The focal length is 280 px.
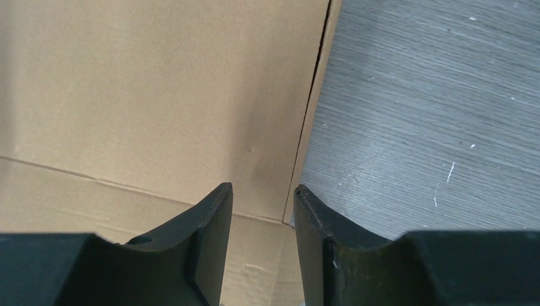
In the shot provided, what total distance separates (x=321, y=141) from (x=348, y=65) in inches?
2.39

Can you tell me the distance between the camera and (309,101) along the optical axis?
0.156 meters

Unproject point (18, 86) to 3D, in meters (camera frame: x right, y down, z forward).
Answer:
(-0.159, -0.045, 0.175)

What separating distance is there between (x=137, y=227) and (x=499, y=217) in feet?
0.901

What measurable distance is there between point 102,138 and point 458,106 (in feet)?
0.824

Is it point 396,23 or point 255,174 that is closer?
point 255,174

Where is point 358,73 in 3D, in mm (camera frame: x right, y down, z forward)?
(69, -62, 207)

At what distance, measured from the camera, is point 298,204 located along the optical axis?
0.401ft

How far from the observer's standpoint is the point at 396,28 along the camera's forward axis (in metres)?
0.196

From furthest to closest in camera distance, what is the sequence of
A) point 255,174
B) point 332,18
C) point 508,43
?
point 508,43
point 255,174
point 332,18

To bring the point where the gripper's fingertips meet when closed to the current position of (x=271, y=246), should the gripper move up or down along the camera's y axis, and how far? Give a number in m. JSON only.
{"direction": "down", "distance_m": 0.039}

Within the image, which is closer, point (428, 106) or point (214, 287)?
point (214, 287)

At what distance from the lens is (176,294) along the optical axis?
0.061 m

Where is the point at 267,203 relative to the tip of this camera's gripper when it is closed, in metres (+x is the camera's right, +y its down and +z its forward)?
(0.003, 0.011, 0.023)

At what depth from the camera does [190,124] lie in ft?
0.547

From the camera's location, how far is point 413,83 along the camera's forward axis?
0.203m

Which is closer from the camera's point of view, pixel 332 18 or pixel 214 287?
pixel 214 287

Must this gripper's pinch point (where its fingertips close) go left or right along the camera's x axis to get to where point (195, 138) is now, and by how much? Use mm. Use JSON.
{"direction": "left", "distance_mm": 40}

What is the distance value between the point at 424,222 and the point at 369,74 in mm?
130

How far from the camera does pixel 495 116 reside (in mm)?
202

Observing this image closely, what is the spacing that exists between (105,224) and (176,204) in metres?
0.050

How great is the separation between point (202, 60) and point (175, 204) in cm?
9.2

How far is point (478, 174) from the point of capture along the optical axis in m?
0.213

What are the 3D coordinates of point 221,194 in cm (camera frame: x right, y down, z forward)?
(-2.0, 1.7, 12.3)

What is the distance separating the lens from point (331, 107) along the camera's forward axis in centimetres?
21.5

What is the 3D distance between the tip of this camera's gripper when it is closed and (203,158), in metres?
0.045

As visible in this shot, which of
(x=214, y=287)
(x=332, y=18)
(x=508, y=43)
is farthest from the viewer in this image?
(x=508, y=43)
